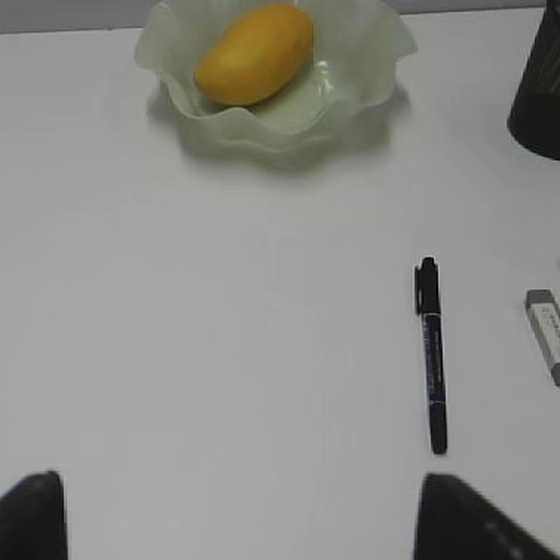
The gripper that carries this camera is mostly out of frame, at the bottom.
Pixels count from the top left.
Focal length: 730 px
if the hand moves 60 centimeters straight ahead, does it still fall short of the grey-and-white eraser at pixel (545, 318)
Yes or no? No.
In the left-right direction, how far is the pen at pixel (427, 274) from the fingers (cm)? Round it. Right by 13 centimeters.
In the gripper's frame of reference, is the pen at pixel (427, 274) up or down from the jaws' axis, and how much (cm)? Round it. Down by 6 centimeters.
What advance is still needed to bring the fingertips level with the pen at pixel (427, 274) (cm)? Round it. 35 centimeters.
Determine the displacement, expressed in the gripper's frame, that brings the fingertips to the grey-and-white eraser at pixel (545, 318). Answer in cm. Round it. Right by 19 centimeters / down by 8 centimeters / forward by 32 centimeters.
